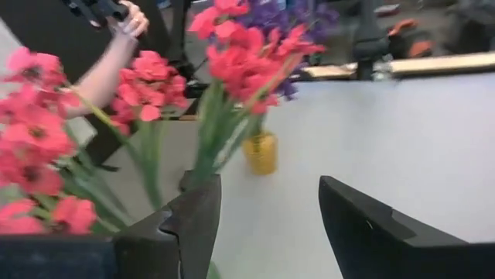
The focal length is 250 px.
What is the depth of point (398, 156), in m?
0.515
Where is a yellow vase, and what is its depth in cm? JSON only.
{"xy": [260, 146], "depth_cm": 51.7}
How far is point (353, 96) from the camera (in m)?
0.719
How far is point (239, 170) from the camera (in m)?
0.586
